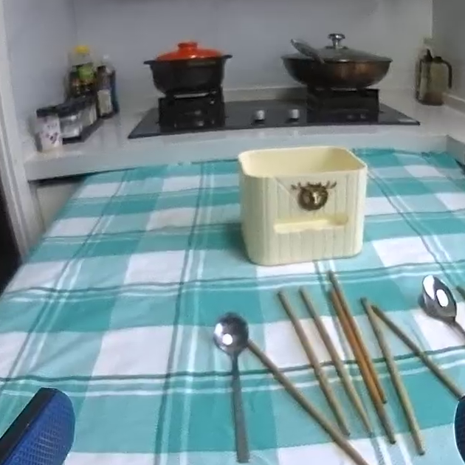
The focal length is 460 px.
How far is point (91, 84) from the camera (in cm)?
127.7
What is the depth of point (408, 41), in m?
1.420
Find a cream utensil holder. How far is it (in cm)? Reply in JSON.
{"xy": [300, 196], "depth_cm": 55.7}
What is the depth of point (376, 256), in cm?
61.0
